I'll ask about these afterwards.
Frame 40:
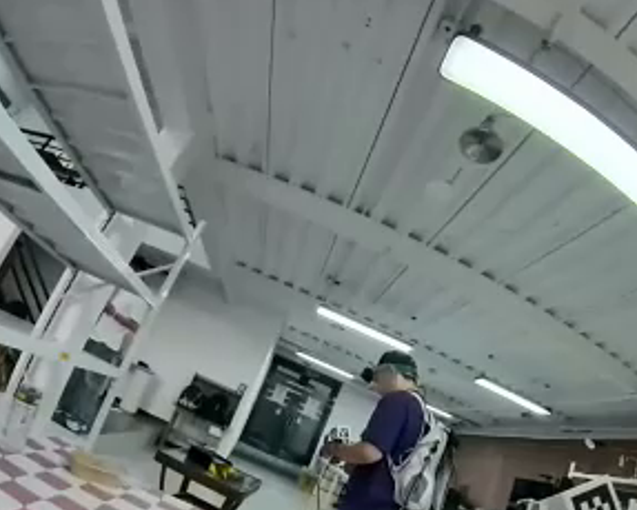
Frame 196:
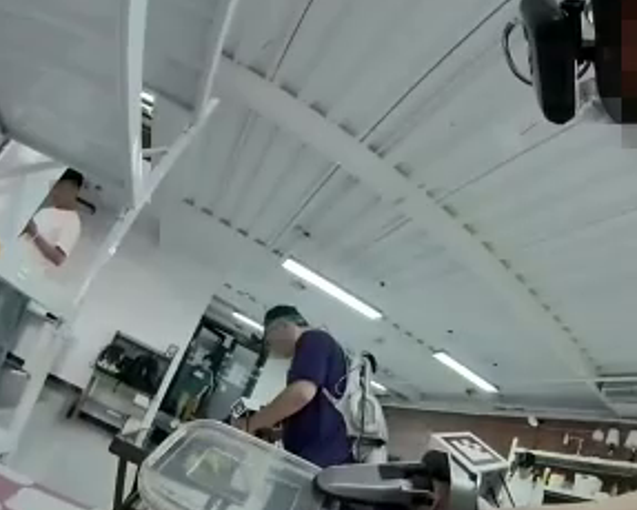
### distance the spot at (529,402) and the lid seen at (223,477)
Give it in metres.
5.35

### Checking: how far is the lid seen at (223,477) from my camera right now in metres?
0.23

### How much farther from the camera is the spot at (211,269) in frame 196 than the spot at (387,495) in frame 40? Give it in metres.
3.79

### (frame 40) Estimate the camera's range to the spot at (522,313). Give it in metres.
2.77

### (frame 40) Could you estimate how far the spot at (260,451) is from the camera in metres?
4.30

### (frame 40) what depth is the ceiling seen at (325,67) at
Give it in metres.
1.96

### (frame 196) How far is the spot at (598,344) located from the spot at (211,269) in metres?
5.03

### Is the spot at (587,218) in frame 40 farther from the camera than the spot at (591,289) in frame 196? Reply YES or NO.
NO

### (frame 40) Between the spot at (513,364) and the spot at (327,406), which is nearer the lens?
spot at (513,364)

